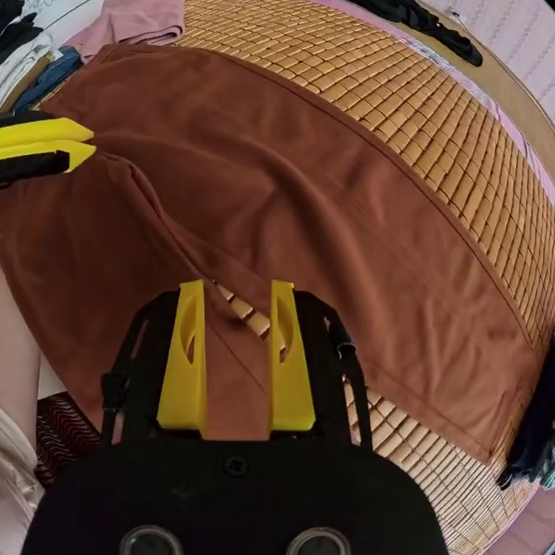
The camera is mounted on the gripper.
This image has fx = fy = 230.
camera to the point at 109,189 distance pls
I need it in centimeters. 21.9
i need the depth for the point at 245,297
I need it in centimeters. 22.7
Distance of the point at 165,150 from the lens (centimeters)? 23.6
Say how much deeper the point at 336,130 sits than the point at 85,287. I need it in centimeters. 5.8
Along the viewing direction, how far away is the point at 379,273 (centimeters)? 24.7
